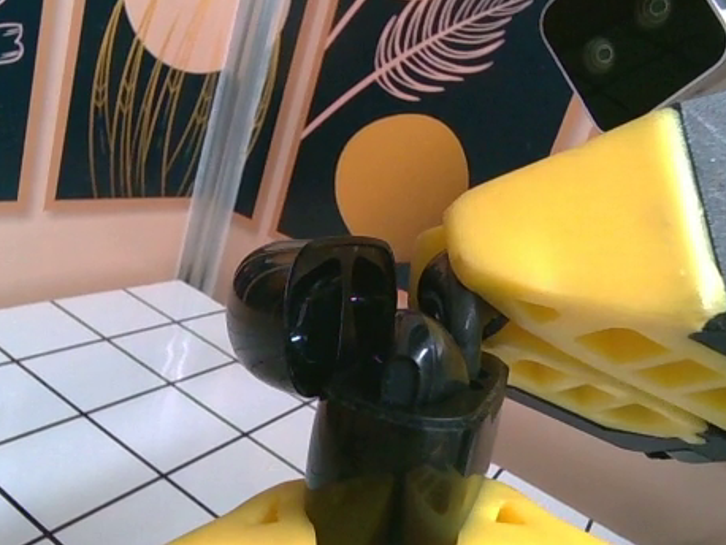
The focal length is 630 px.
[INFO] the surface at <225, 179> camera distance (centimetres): 86.1
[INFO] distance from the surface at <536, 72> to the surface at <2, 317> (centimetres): 61.1
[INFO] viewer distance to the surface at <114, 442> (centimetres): 51.3
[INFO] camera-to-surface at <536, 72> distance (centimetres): 66.9
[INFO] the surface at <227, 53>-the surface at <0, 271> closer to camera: surface at <0, 271>
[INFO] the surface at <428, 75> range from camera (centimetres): 72.7
